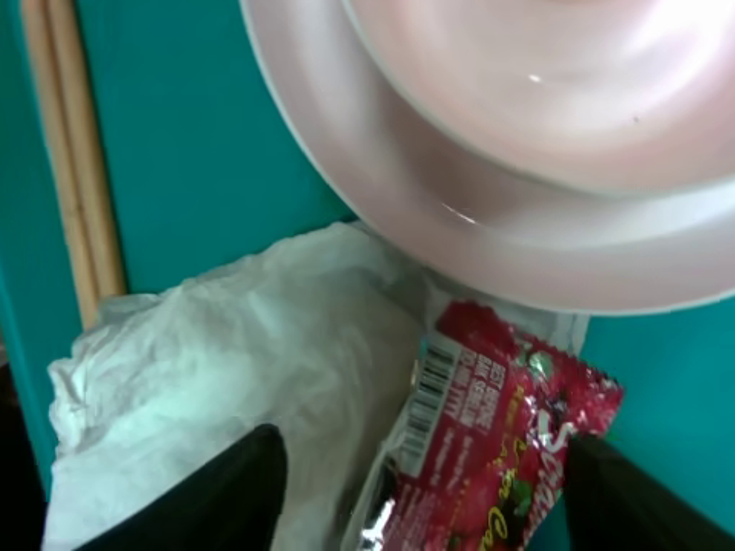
What's the sideways correction so the jaws line up with the plate at pixel column 559, row 250 (m)? Digits only. Positive means left.
Answer: -0.037
Looking at this frame, how far are the fingertips from the red wrapper at pixel column 509, row 395 (m)? Digits only.
Answer: 0.035
The plate at pixel column 559, row 250: how far above or below the gripper axis, as the wrist camera sees it (m)? Digits only. Count up as positive.
Answer: 0.019
With 0.02 m more along my pointing direction, would I still be short of the plate at pixel column 559, row 250? Return a boolean.
Answer: True
